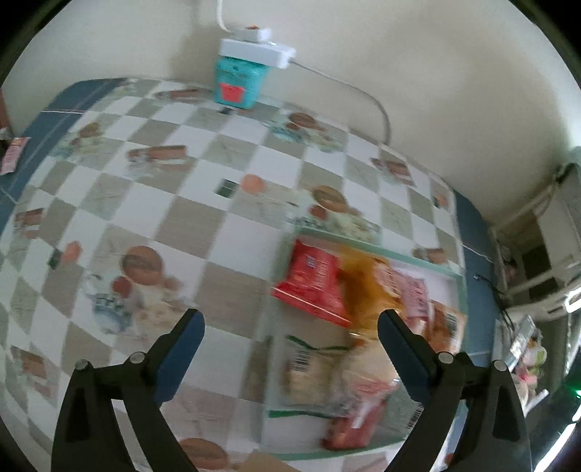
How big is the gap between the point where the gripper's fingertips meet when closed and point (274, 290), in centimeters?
5.0

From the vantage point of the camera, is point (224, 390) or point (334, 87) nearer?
point (224, 390)

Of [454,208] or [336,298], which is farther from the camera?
[454,208]

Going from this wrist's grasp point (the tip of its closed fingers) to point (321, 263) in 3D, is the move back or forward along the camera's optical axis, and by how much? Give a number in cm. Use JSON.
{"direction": "forward", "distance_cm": 6.7}

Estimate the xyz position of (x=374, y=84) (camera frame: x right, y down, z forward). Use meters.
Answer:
(0.150, -0.293, 0.292)

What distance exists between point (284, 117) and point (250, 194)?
18.8cm

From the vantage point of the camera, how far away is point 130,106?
10.41 inches

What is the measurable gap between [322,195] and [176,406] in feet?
0.985

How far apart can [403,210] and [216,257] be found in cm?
29.6

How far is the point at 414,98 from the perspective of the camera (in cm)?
29.1

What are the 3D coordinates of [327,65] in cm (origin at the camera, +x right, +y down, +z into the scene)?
(6.5, -31.5, 28.0)

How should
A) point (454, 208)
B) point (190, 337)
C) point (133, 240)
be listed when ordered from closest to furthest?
point (190, 337)
point (133, 240)
point (454, 208)

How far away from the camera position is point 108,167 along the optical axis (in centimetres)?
21.4

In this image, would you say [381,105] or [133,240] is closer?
[133,240]

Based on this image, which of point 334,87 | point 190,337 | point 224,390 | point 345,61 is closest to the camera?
point 190,337

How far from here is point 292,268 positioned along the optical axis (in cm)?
19.2

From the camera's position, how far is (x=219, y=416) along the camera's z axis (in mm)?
158

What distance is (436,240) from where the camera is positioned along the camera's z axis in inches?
12.99

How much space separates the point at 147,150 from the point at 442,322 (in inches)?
17.10

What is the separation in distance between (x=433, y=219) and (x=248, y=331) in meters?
0.372

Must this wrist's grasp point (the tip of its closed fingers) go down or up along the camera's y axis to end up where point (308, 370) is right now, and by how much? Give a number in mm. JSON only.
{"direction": "down", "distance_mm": 72}

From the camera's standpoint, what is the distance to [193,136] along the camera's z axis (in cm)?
27.2

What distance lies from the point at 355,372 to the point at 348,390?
18mm

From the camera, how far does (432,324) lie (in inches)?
8.40

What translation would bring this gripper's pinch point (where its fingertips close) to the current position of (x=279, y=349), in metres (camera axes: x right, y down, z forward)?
(-0.010, 0.060, 0.065)

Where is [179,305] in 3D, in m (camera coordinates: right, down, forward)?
(-0.105, 0.054, 0.189)

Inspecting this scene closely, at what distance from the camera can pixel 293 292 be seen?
18.0cm
